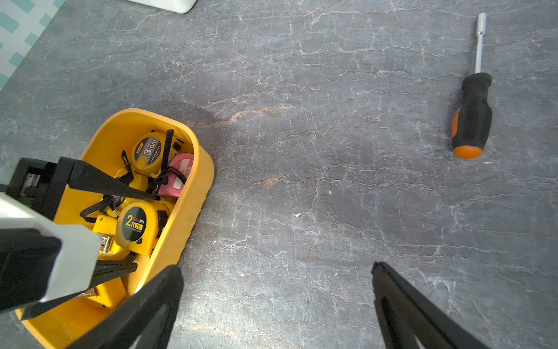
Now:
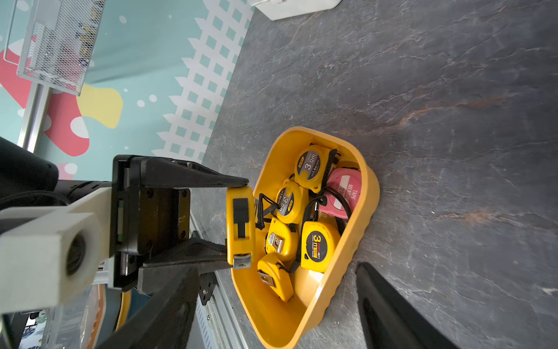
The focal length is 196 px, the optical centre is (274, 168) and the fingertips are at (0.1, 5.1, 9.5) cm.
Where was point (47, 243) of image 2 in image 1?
out of view
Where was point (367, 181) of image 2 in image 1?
[198, 152]
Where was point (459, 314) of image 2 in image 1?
[261, 248]
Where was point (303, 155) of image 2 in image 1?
[142, 141]
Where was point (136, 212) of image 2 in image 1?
out of view
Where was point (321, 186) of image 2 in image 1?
[162, 170]
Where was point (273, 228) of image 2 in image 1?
[98, 227]
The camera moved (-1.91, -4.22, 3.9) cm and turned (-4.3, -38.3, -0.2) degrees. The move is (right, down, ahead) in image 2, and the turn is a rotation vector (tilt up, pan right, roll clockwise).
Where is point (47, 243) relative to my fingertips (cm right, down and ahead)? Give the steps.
Same point in image 1: out of view, so can't triangulate
Estimated depth: about 8.1 cm
Right of the camera: about -9.4 cm
Down from the camera: about 2.9 cm
Offset = (right, down, depth) - fingertips = (-9.4, 2.9, 8.1) - (0.1, 5.1, 9.5) = (-9.5, -2.2, -1.4) cm
Would the fingertips close on that exact spot? no
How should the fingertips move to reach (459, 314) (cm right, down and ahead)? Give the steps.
Same point in image 1: (261, 248)
Lens distortion: small
Corrected for the turn = (261, 248) rotated by (4.3, 38.3, 0.2) degrees = (406, 245)
Shift in y = 245 - 314 = -69 px
Pixels from centre = 245 - 168 = 77 px
Depth = (focal length * move down - pixels from centre * move ahead) / shift = (196 * (-4.22) - 77 * 3.9) / (-69) = (-827.12 - 300.3) / (-69) = -1127.42 / (-69) = 16.3 cm
Right of the camera: about 15.4 cm
Down from the camera: about 11.4 cm
Offset = (right, down, depth) - fingertips = (15.4, 11.4, 16.3) - (0.1, 5.1, 9.5) = (15.3, 6.3, 6.8) cm
Would the fingertips close on that exact spot? no
